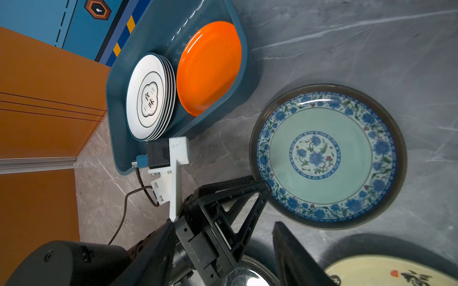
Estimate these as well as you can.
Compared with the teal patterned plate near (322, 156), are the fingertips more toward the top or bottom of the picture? bottom
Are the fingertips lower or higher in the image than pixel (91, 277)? higher
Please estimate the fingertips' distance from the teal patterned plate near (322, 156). 0.157 m
